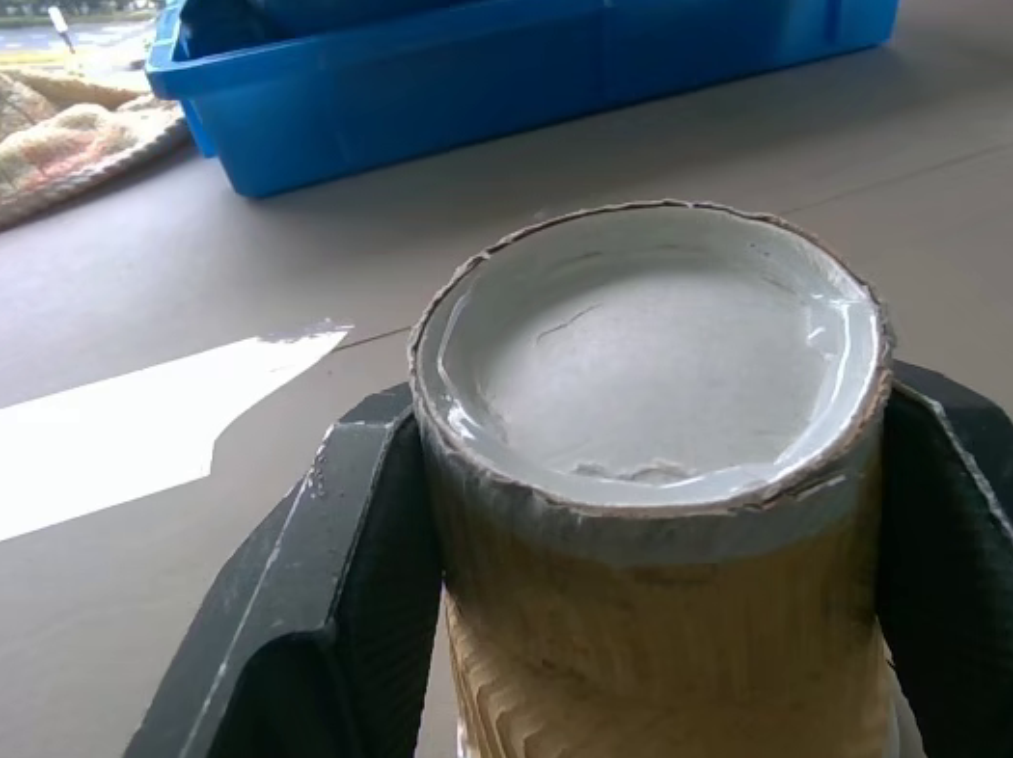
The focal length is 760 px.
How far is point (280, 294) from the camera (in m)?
0.24
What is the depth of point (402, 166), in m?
0.32
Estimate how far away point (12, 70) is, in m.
0.36
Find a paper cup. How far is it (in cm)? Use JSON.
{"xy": [653, 380], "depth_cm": 8.2}
